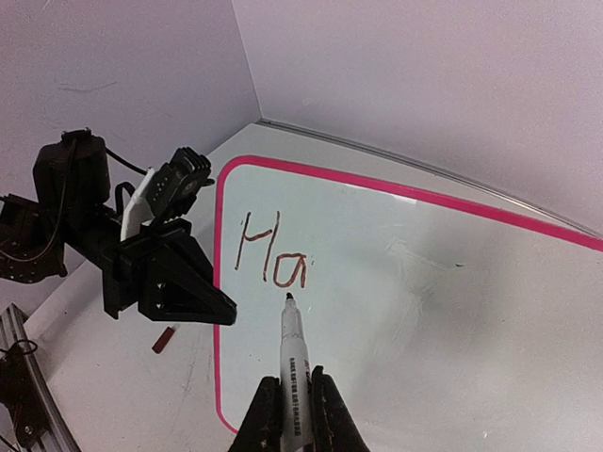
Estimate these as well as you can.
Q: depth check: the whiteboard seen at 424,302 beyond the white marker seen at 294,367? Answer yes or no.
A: Yes.
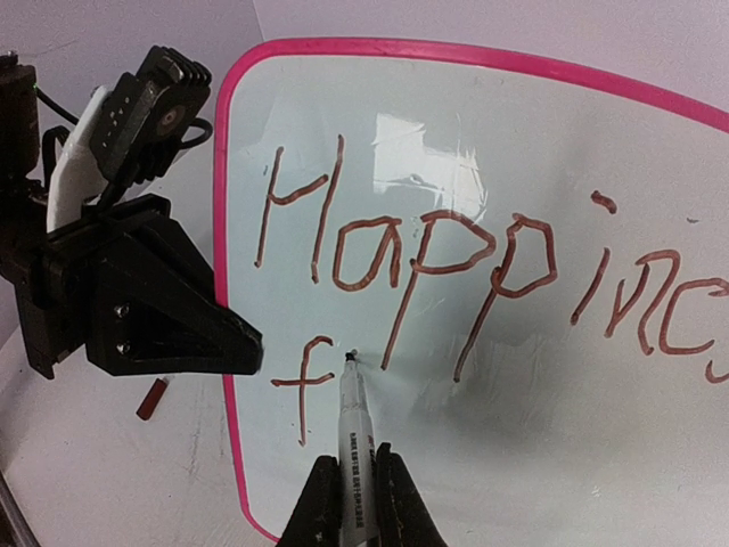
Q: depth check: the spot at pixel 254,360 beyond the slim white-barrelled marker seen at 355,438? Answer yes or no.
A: Yes.
